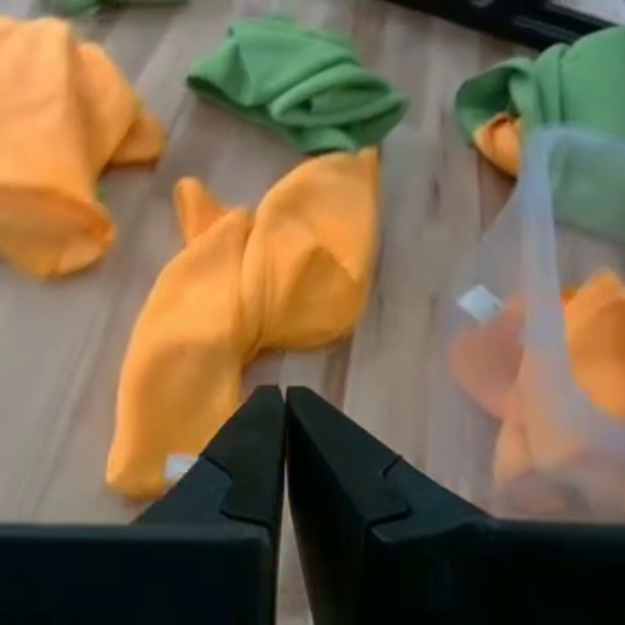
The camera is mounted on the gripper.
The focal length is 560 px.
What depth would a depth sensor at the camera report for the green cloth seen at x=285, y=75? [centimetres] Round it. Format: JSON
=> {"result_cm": 46}
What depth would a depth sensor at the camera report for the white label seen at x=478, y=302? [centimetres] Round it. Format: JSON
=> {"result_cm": 38}
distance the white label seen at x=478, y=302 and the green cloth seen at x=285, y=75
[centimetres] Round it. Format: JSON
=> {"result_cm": 24}
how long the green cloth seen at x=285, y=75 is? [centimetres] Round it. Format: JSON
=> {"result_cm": 16}
